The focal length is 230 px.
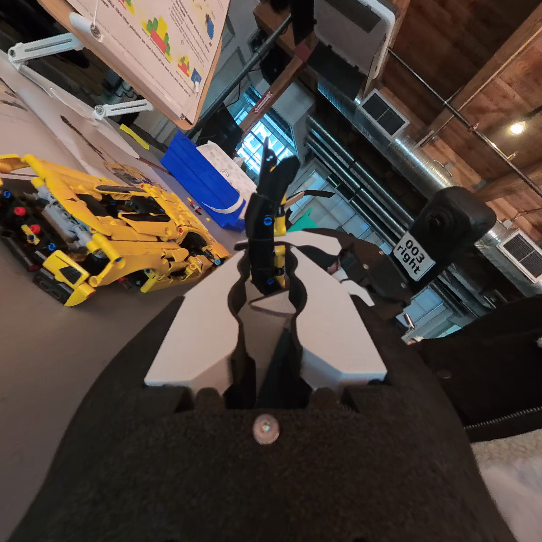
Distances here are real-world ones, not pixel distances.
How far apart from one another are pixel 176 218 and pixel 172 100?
0.374 m

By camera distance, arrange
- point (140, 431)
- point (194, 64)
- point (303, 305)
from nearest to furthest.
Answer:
1. point (140, 431)
2. point (303, 305)
3. point (194, 64)

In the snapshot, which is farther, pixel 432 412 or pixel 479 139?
pixel 479 139

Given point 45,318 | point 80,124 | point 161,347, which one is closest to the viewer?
point 161,347

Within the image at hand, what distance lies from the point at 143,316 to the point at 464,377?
0.363 metres

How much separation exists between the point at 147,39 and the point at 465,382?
0.672 meters

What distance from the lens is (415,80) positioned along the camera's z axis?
319.4 centimetres

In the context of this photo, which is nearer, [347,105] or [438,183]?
[438,183]

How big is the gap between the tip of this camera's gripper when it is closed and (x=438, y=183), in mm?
3942

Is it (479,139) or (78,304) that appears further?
(479,139)

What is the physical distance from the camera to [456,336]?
337mm

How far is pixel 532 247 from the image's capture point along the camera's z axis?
2917 mm

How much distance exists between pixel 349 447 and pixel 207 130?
1.619 metres

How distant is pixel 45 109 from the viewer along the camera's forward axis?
11.53 inches

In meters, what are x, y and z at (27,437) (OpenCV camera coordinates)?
(-0.109, 0.075, 0.102)

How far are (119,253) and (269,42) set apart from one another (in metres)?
0.916

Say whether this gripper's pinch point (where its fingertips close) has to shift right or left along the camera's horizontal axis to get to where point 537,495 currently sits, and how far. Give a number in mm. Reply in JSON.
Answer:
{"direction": "right", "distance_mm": 223}

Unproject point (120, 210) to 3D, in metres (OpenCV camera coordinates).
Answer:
(-0.146, -0.058, 0.220)

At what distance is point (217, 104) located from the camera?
2.557 ft

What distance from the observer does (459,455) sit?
0.049 m

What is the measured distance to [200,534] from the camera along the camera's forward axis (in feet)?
0.121

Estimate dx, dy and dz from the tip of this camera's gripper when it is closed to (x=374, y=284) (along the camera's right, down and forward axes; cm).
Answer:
(9.0, 2.7, 4.5)

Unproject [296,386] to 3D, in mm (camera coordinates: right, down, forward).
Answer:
(31, 138, 272)

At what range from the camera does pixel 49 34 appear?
60.64 inches

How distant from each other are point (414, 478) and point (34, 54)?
602mm

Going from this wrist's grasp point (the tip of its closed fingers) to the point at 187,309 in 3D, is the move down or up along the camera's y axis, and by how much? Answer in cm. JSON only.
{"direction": "down", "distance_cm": 2.9}

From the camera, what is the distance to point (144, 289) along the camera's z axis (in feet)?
0.727
